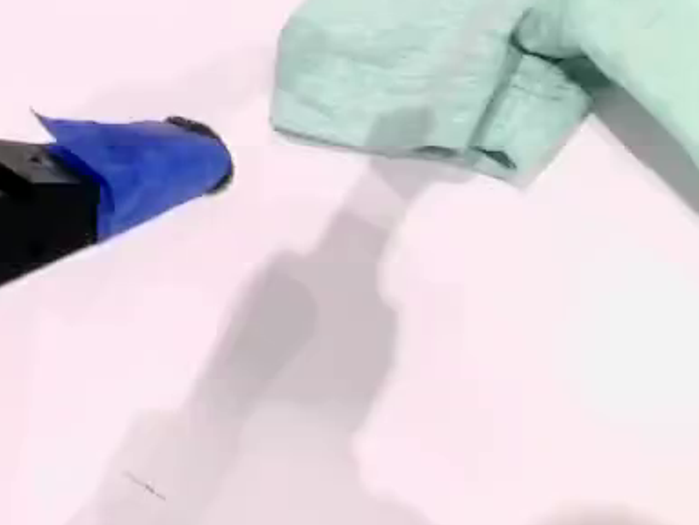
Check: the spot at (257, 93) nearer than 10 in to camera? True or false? True
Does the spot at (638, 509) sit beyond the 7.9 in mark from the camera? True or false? False
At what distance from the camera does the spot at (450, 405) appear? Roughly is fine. 5 in
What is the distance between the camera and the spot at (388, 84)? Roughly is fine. 5 in
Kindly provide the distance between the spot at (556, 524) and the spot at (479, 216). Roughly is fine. 2 in
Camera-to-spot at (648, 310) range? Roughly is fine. 4 in
